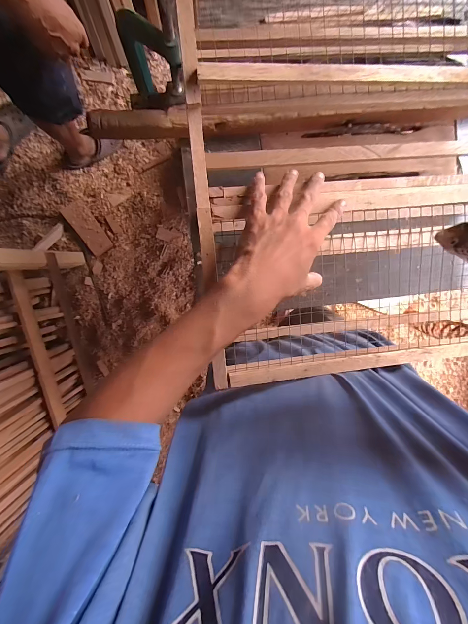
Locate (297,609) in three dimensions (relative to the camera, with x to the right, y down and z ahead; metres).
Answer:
(0.032, 0.151, 0.147)

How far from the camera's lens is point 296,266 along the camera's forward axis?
0.929 feet

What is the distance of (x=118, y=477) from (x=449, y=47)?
36.55 inches

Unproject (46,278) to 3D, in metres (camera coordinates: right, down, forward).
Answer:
(-0.786, -0.139, 1.208)

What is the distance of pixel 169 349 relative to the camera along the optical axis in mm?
252

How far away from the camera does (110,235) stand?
49.46 inches

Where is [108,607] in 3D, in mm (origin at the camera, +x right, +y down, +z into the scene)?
(-73, 171, 167)

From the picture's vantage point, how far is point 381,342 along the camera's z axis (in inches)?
19.88

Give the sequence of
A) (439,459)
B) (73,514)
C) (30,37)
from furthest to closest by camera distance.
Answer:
(30,37)
(439,459)
(73,514)

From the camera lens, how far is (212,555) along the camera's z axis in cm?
19.0

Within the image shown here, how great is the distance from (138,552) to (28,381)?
111.6cm

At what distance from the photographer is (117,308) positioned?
1307 millimetres

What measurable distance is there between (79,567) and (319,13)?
3.130 ft

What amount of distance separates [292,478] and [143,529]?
0.393ft

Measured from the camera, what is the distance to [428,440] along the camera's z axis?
0.806ft

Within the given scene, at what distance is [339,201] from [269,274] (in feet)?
0.485

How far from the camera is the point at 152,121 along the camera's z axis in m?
0.570

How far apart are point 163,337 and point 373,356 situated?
0.280 meters

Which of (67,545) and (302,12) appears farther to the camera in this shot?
(302,12)

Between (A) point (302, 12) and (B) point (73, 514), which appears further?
(A) point (302, 12)

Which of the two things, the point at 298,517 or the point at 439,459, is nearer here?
the point at 298,517

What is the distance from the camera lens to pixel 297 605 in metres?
0.148

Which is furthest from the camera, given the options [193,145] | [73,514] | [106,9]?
[106,9]
